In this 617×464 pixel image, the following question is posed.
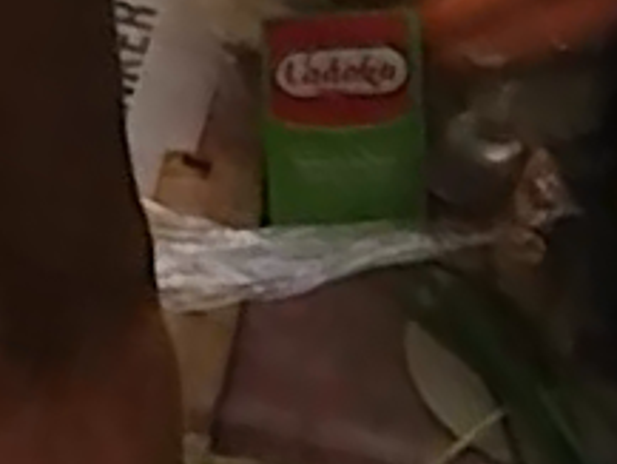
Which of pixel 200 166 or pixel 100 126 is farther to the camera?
pixel 200 166

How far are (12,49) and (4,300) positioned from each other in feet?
0.29

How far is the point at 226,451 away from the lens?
64.5cm

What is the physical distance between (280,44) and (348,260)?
0.300 feet

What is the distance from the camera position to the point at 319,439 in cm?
64.9

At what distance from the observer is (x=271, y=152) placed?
25.98 inches

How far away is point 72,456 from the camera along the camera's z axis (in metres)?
0.50

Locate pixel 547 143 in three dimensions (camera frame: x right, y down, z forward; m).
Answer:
(0.099, -0.037, 0.667)

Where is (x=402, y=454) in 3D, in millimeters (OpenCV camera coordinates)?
(38, 89, 646)

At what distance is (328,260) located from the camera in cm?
64.3

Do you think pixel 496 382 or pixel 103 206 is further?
pixel 496 382

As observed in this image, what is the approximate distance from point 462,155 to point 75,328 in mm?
187

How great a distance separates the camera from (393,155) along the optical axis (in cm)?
65.6

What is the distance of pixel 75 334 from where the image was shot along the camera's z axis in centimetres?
52.0

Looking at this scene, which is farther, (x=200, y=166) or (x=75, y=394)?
(x=200, y=166)

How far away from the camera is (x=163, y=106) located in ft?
2.25

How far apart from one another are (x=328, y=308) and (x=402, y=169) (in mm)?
65

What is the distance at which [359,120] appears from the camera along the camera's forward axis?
654 millimetres

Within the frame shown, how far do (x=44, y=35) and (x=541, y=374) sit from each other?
0.28 metres

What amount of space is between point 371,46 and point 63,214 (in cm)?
19.2

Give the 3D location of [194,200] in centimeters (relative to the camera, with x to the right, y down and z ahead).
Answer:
(-4.7, -1.3, 66.2)
